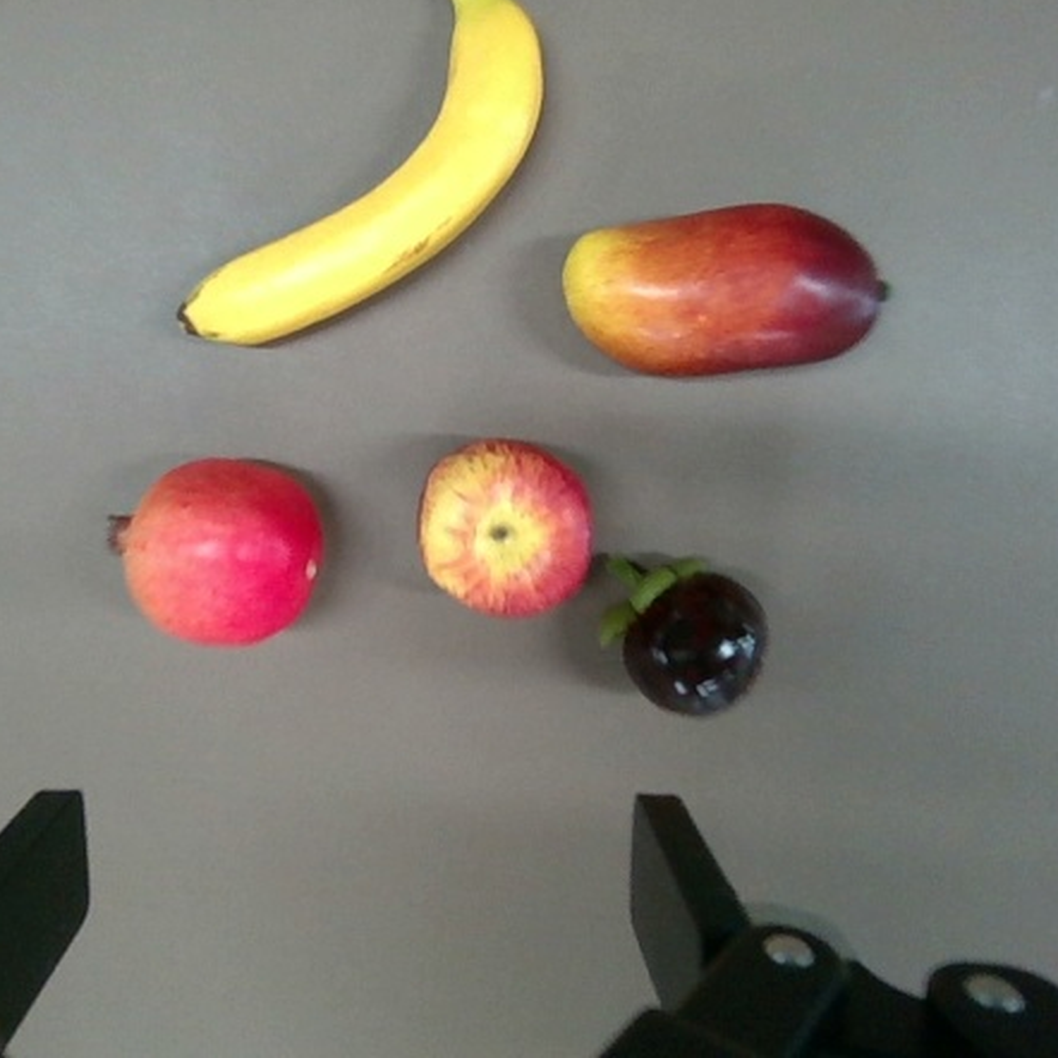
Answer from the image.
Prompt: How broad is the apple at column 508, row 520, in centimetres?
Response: Around 6.5 cm

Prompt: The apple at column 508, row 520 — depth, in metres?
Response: Around 0.351 m

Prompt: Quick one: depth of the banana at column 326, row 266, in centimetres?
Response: Around 36.4 cm

